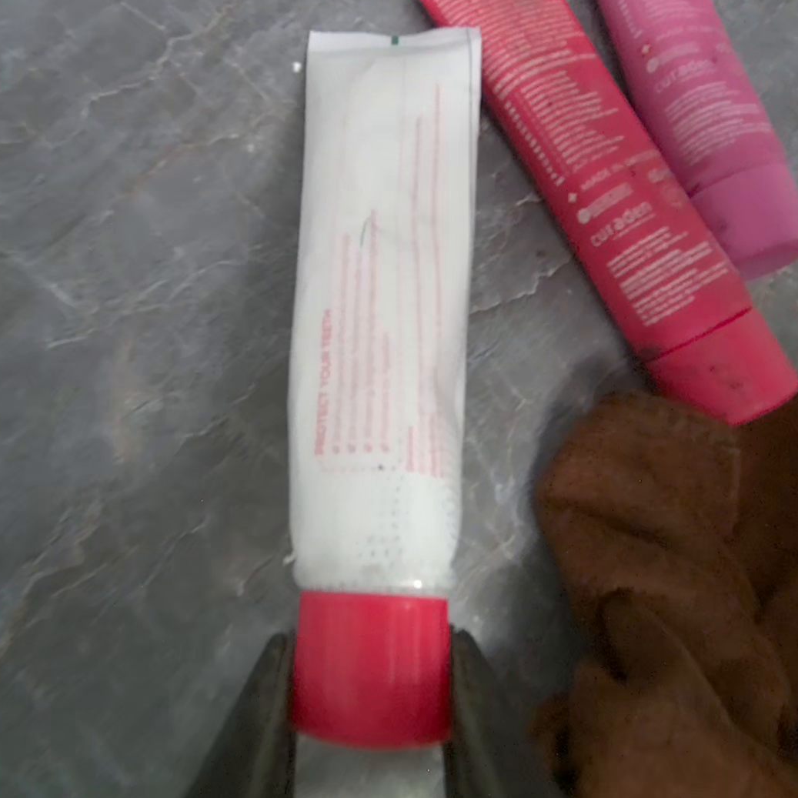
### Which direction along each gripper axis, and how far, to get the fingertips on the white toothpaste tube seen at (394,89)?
0.7 cm right; 8.6 cm up; 7.9 cm forward

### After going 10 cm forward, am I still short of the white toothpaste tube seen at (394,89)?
No

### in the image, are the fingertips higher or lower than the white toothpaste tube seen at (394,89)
Lower

